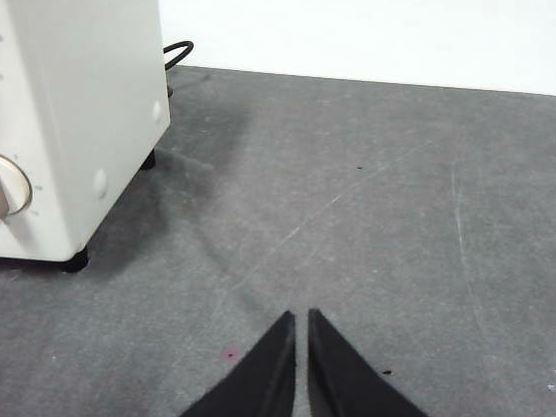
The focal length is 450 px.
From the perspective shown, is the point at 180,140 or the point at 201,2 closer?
the point at 180,140

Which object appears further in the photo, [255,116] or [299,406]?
[255,116]

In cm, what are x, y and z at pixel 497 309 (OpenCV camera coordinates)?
(14.5, 6.7, 29.2)

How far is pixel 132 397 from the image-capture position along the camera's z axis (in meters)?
0.229

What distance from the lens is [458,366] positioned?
0.829 ft

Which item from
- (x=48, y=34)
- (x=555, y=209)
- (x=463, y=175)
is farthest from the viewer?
(x=463, y=175)

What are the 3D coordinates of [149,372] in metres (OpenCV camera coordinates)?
(-0.068, 0.087, 0.241)

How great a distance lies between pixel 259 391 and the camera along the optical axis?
8.0 cm

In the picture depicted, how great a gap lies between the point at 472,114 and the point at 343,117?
182 millimetres

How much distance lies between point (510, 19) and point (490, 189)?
0.332 meters

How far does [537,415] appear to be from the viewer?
22.9cm

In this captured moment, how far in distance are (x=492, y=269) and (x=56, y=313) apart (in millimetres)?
294

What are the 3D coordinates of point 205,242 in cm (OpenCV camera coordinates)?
(-5.4, 2.6, 33.5)

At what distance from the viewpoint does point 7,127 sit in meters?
0.223

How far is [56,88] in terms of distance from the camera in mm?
234

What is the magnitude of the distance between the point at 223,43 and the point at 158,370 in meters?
0.542

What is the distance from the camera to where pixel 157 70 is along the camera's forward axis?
38.3cm

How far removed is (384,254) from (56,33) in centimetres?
24.8

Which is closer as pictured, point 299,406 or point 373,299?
point 299,406

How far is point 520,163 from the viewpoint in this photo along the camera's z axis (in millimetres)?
479

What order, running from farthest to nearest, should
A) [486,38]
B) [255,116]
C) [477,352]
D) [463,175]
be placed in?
[486,38] > [255,116] > [463,175] > [477,352]

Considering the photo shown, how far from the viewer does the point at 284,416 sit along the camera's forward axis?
98 millimetres

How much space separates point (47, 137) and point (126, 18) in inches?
4.92
